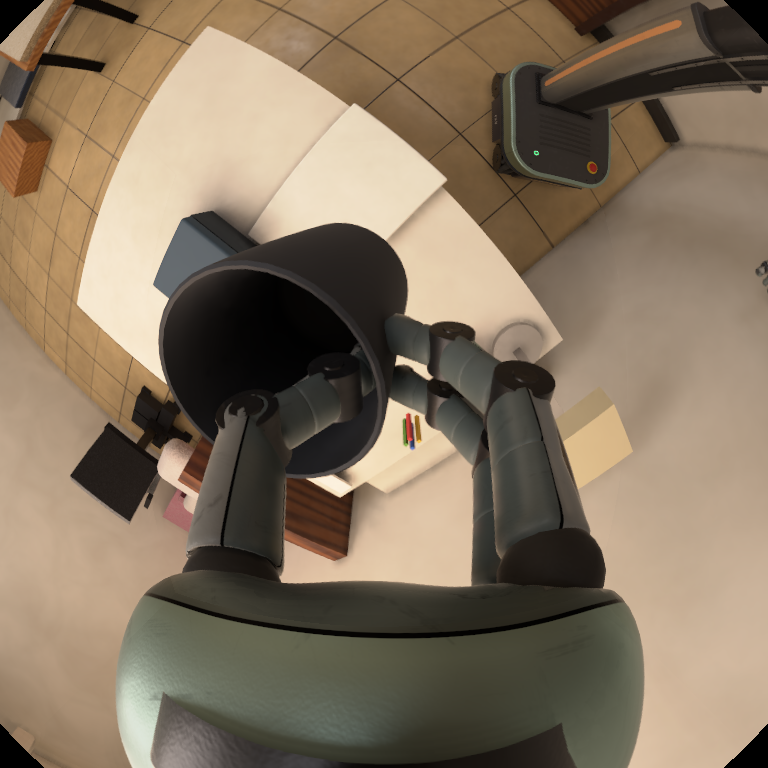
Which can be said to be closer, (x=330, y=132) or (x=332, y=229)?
(x=332, y=229)

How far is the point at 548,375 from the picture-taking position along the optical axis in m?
0.076

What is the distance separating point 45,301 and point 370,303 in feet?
9.231

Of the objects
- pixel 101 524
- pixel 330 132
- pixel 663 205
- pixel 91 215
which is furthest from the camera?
pixel 101 524

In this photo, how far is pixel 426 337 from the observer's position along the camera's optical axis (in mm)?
104

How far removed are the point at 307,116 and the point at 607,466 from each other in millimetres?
777

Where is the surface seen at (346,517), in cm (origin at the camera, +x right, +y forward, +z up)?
(-14.4, 110.7, -51.3)

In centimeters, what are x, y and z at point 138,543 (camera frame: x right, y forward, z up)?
(-172.1, 147.5, -111.8)

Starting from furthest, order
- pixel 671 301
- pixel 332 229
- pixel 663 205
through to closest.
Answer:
pixel 663 205, pixel 671 301, pixel 332 229

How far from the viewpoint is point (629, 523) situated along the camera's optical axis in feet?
1.329

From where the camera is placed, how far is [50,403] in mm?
1387

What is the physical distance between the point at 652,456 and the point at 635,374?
22.0cm

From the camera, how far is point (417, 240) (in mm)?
532

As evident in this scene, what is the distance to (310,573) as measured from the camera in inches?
42.09

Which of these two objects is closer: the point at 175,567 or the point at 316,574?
the point at 316,574

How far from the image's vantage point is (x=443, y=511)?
80.7cm

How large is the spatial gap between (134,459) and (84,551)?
0.921 meters

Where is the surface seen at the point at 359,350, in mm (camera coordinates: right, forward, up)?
(-9, 117, 13)

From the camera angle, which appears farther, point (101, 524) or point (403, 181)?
point (101, 524)

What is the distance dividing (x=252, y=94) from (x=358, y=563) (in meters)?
1.281

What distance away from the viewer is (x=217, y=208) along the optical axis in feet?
1.590

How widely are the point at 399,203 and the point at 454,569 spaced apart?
804 mm

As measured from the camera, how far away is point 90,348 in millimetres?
1468
